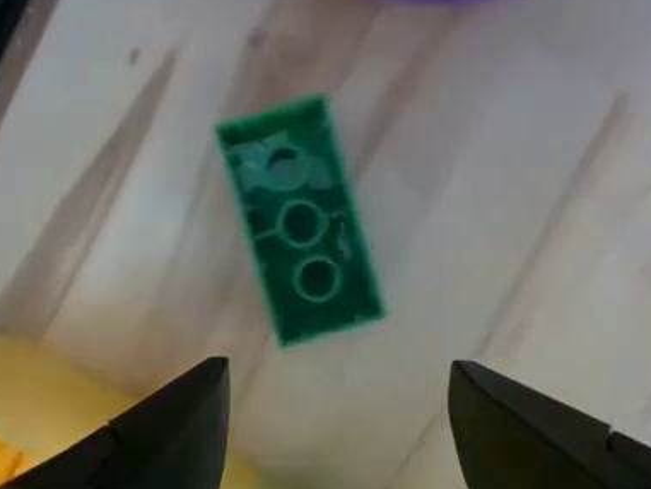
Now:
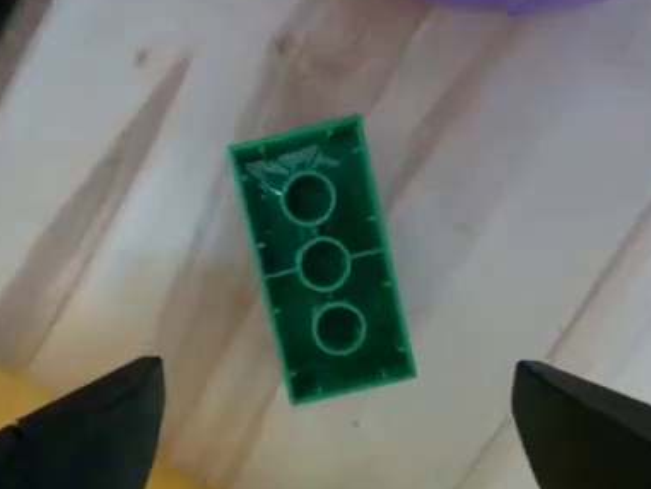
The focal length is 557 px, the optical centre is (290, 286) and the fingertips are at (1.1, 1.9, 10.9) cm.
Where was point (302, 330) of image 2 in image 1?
[285, 281]
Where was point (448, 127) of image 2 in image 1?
[404, 104]
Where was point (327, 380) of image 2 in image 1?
[309, 324]
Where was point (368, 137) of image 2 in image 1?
[334, 115]
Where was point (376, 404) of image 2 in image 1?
[354, 342]
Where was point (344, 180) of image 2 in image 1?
[315, 152]
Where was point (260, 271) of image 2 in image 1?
[248, 232]
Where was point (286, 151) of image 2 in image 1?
[262, 129]
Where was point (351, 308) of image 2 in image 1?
[327, 260]
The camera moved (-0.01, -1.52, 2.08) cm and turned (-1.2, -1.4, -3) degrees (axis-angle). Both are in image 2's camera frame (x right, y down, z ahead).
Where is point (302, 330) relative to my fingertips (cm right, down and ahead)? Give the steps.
Same point in image 1: (285, 281)
Lens distortion: small
With the camera's turn undone = (285, 281) rotated by (1.2, 1.4, 3) degrees = (299, 269)
Shift in y = 269 - 330 = -61 px
Pixels from centre = 269 - 286 = -17 px
Depth = (focal length × move down - pixels from centre × move ahead) / shift = (557 × (-1.52) - (-17) × 2.08) / (-61) = (-846.64 - (-35.36)) / (-61) = -811.28 / (-61) = 13.3 cm
Right of the camera = (x - centre x) × depth / focal length = (302 - 290) × 13.3 / 557 = 0.3 cm
Down from the camera = (y - centre y) × depth / focal length = (330 - 286) × 13.3 / 557 = 1.1 cm
Offset = (right, down, depth) - fingertips = (0.3, 1.1, 13.3) - (1.1, 1.9, 10.9) = (-0.8, -0.8, 2.4) cm
Between the fingers? no
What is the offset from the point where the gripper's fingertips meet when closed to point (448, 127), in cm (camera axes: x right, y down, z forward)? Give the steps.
Same point in image 1: (404, 104)
Lens distortion: small
With the camera's turn undone = (404, 104) rotated by (1.2, 1.4, 3) degrees = (429, 97)
Shift in y = 97 - 127 = -30 px
Pixels from centre = 97 - 286 = -189 px
Depth = (focal length × move down - pixels from centre × move ahead) / shift = (557 × (-1.52) - (-189) × 2.08) / (-30) = (-846.64 - (-393.12)) / (-30) = -453.52 / (-30) = 15.1 cm
Right of the camera = (x - centre x) × depth / focal length = (448 - 290) × 15.1 / 557 = 4.3 cm
Down from the camera = (y - centre y) × depth / focal length = (127 - 286) × 15.1 / 557 = -4.3 cm
Offset = (right, down, depth) - fingertips = (4.3, -4.3, 15.1) - (1.1, 1.9, 10.9) = (3.2, -6.2, 4.2) cm
Between the fingers? no
